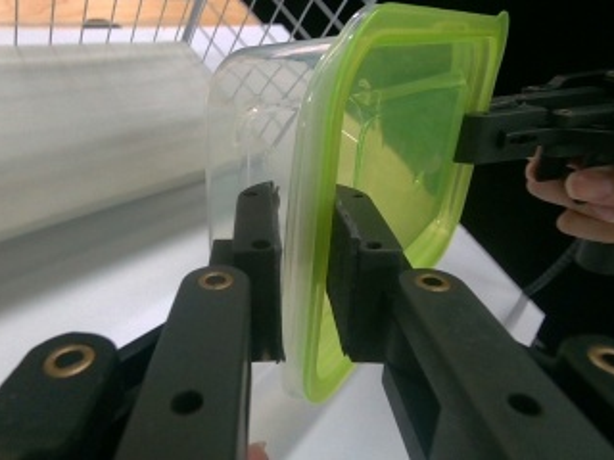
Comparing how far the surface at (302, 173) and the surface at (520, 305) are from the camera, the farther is the surface at (520, 305).
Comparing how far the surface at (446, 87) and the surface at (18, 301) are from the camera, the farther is the surface at (18, 301).
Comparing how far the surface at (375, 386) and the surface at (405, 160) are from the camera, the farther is the surface at (375, 386).
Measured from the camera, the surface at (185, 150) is 336 millimeters away.
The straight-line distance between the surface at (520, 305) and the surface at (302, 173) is 476 millimeters.
